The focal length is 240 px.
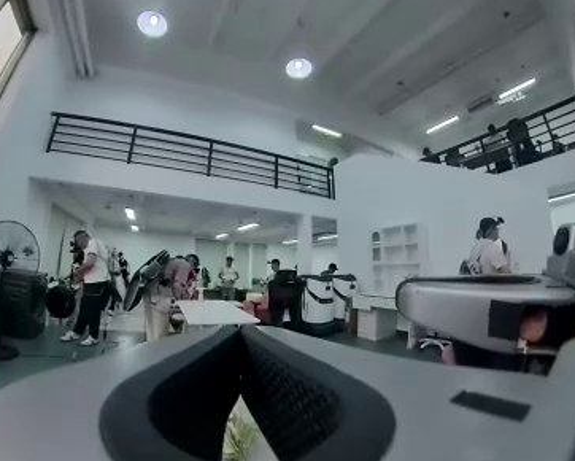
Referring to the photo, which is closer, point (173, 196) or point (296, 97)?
point (173, 196)

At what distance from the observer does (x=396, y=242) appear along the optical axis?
163.07 inches

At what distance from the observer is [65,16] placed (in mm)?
1792

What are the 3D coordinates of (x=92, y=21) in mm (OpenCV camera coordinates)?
(-3666, -4192, 2712)

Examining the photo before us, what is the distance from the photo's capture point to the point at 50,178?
103.22 inches

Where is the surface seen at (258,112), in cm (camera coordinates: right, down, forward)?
(-61.0, -274.7, 513.5)

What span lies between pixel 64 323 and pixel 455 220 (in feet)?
20.747

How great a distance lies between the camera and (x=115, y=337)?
286.4 cm

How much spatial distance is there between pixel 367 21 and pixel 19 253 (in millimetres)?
7095

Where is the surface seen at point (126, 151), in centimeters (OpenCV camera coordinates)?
(-279.0, -137.5, 344.2)

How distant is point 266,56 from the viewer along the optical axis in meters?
4.842

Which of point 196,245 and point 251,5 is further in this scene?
point 196,245

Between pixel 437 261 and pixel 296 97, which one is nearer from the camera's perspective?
pixel 437 261

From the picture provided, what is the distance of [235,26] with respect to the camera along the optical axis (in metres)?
3.940

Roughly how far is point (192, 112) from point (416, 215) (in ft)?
15.086

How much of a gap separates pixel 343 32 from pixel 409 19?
1468mm

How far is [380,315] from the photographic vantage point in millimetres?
3872

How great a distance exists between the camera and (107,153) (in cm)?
327.4

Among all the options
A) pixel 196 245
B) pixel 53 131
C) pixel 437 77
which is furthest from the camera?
pixel 196 245

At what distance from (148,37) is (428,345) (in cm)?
763.4

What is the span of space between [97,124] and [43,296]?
3055mm

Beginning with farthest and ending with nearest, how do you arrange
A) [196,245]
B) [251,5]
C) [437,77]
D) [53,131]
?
1. [196,245]
2. [437,77]
3. [251,5]
4. [53,131]

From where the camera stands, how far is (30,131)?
7.019ft
